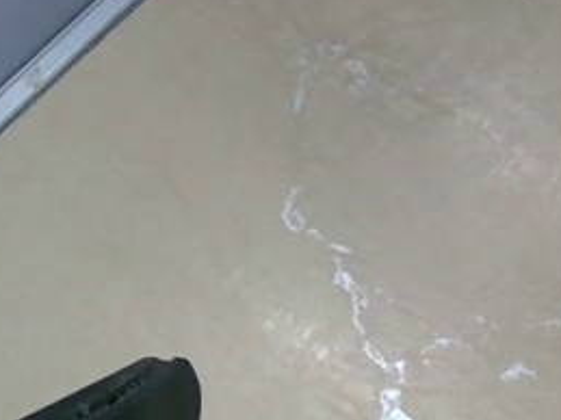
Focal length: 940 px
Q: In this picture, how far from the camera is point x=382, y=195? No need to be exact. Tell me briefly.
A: 37 cm from the camera.
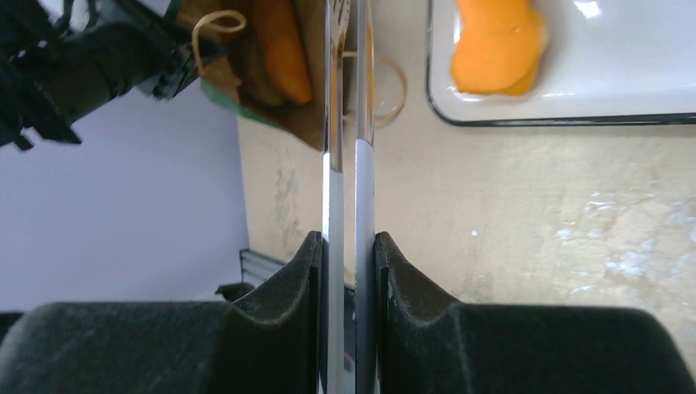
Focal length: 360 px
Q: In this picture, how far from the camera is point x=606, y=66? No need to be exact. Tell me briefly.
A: 24 cm from the camera.
